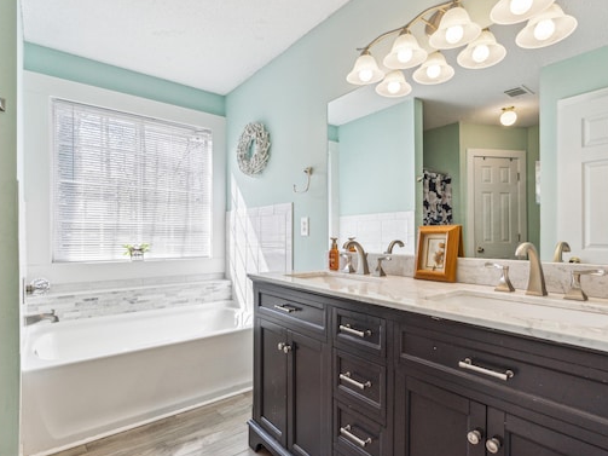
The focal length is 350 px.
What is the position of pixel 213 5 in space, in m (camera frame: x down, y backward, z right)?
(-1.36, -2.17, -0.55)

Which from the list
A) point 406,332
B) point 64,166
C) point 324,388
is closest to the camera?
point 406,332

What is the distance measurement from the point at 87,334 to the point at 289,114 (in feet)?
7.26

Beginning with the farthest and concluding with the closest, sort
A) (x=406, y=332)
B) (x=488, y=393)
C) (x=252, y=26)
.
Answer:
(x=252, y=26) > (x=406, y=332) > (x=488, y=393)

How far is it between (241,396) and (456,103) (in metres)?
2.25

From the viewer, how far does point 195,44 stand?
8.53 feet

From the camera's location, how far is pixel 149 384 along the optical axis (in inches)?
85.8

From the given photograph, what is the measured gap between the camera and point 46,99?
2.67 m

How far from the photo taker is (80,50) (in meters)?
2.71

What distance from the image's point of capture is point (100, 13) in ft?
7.45

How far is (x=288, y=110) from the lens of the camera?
2.63 metres

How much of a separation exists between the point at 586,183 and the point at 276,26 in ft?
6.67

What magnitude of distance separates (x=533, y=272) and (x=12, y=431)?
2238mm

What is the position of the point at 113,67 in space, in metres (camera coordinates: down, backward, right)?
(-1.33, -2.95, -1.58)

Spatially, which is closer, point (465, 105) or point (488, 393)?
point (488, 393)

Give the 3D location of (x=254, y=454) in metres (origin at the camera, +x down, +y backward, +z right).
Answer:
(1.16, -1.83, -0.25)

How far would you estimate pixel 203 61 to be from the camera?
2.85 meters

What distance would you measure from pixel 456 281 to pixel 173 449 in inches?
65.9

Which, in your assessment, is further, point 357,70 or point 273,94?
point 273,94

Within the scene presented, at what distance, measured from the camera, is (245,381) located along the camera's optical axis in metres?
2.56

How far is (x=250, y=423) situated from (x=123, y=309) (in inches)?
62.5

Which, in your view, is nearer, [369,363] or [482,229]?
[369,363]

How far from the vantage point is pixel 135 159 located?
10.2 ft
